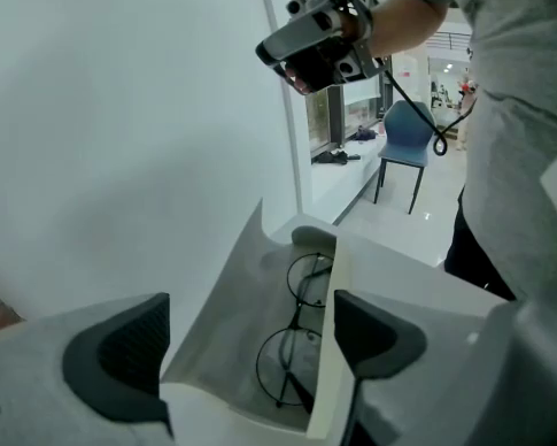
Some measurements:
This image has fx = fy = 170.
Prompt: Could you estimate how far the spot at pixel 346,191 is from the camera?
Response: The spot at pixel 346,191 has a depth from the camera of 1189 mm.

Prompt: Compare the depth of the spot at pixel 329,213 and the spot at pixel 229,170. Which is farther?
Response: When the spot at pixel 329,213 and the spot at pixel 229,170 are compared by camera distance, the farther is the spot at pixel 329,213.

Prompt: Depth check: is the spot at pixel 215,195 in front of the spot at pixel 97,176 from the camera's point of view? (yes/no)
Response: no

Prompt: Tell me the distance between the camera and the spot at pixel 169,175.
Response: The estimated depth of the spot at pixel 169,175 from the camera is 362 mm.

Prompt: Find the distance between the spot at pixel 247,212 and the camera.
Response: The depth of the spot at pixel 247,212 is 593 mm.

